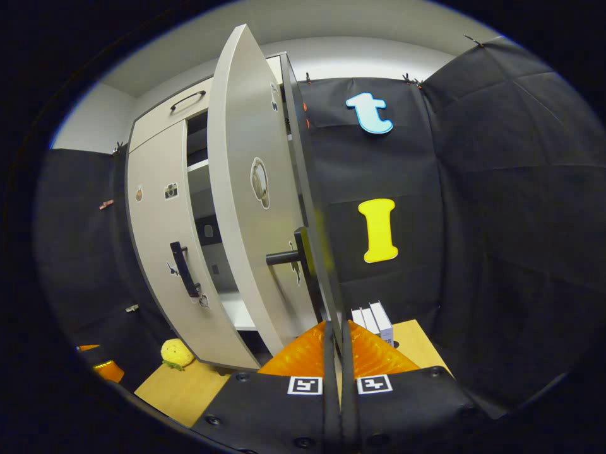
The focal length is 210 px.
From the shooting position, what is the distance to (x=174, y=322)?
1.498 feet

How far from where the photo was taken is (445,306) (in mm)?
755

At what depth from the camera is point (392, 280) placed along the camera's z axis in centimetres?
81.6

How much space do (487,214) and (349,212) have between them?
1.862 ft

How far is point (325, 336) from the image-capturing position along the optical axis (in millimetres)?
106

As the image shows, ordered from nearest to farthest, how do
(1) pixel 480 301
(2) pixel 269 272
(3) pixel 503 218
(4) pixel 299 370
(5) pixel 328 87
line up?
(4) pixel 299 370 → (2) pixel 269 272 → (3) pixel 503 218 → (1) pixel 480 301 → (5) pixel 328 87

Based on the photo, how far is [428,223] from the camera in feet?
2.488

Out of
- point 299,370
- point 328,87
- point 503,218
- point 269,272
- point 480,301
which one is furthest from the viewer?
point 328,87

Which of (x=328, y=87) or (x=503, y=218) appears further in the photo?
(x=328, y=87)

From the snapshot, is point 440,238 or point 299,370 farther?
point 440,238

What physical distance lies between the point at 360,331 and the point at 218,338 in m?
0.557

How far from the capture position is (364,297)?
84.1 centimetres

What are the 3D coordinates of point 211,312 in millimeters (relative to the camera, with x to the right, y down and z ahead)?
(-245, 244, 442)

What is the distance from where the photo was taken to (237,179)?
0.424ft

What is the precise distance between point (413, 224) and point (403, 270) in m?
0.241

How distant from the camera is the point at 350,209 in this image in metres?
0.802

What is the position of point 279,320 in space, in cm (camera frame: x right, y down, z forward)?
(-2.1, 8.2, 14.2)

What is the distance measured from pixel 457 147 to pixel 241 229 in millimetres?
881

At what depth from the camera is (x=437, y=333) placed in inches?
31.58

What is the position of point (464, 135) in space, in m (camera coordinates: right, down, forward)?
(0.613, -0.425, 0.525)

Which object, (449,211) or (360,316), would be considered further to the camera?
(449,211)

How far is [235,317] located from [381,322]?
0.399 m

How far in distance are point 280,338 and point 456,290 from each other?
0.951m
